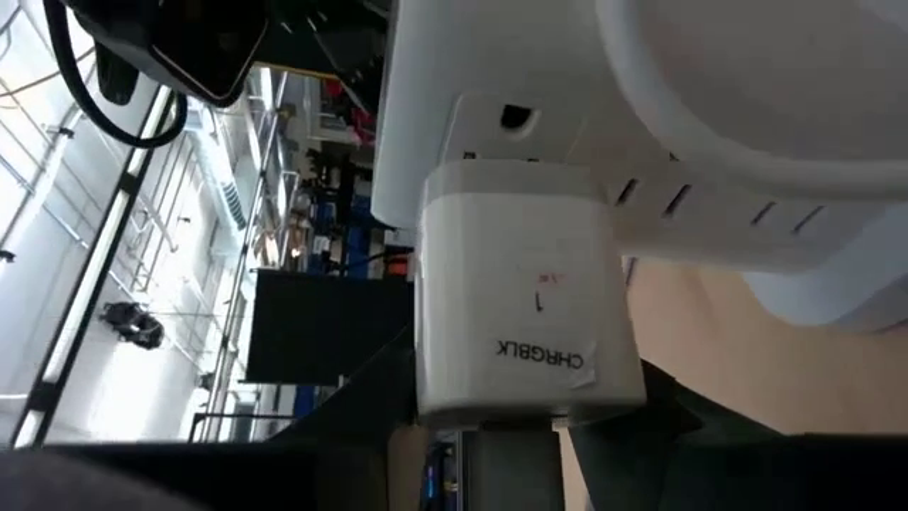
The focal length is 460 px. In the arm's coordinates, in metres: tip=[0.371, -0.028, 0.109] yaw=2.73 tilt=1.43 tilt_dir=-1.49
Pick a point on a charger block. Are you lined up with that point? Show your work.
Charger block: pixel (518, 290)
Spot straight below the gripper: (875, 396)
Gap right in the picture ≈ 0.036 m (measured in the arm's xy plane; from this camera angle, the point appears left of the landing spot)
Gap up in the picture ≈ -0.014 m (measured in the arm's xy plane; from this camera angle, the point appears above the landing spot)
Picture right, in the arm's axes = (cos(yaw), sin(yaw)) = (cos(2.73), sin(2.73)) = (-0.916, 0.400)
Picture up, in the arm's axes = (-sin(yaw), cos(yaw)) = (-0.400, -0.916)
Move = gap right × picture right + gap up × picture up = 0.036 × (-0.916, 0.400) + (-0.014) × (-0.400, -0.916) = (-0.027, 0.027) m
Goal = tip + move = (0.371, -0.028) + (-0.027, 0.027) = (0.344, -0.001) m
Distance to move = √((-0.027)² + 0.027²) = 0.038 m
Lined up (within 0.02 m)? 0.038 ≥ 0.02, so no
